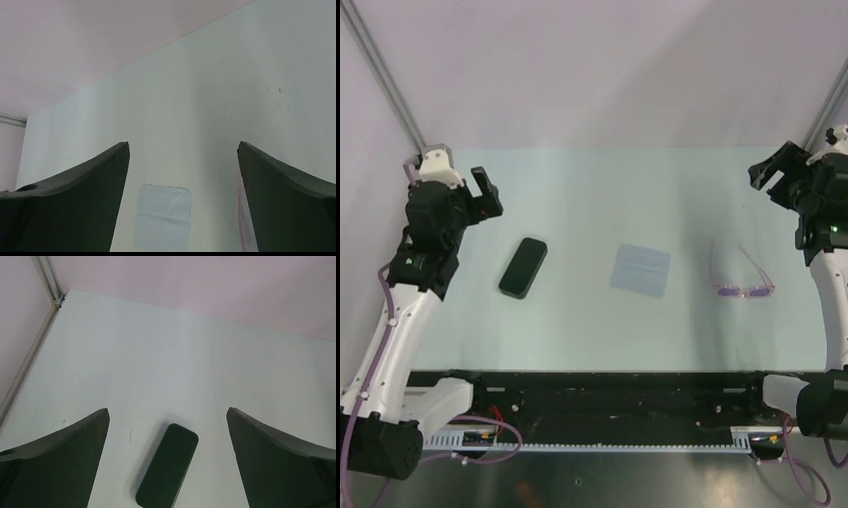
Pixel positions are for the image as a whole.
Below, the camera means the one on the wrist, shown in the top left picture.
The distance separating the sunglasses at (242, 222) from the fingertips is 0.31 meters.
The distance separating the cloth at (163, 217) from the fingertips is 0.38 meters.
